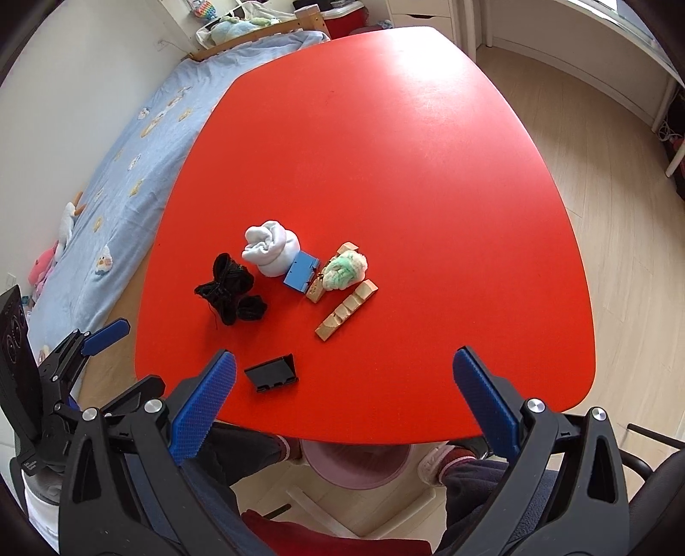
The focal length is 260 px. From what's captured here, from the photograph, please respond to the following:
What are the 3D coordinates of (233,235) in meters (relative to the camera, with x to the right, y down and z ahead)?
(-0.123, -0.047, 0.278)

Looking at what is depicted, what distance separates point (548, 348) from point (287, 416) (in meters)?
0.214

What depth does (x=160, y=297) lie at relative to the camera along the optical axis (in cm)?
28.7

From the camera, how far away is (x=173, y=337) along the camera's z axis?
259 millimetres

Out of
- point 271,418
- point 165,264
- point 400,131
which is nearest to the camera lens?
point 271,418

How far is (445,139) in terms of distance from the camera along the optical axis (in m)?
0.240

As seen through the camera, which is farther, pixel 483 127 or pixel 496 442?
pixel 483 127

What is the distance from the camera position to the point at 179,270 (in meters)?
0.291

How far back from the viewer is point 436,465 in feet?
1.443

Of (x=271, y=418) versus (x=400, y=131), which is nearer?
(x=271, y=418)

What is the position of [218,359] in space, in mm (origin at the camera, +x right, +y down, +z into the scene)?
(-52, 35, 99)

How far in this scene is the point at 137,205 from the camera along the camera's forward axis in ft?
1.677

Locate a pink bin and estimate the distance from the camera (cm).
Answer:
(355,464), 46.4 cm

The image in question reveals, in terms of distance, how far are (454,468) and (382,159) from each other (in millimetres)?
503

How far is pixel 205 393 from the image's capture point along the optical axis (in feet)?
0.274

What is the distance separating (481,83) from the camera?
0.258 m

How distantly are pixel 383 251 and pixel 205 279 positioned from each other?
0.645ft

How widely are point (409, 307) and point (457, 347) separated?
0.048 metres
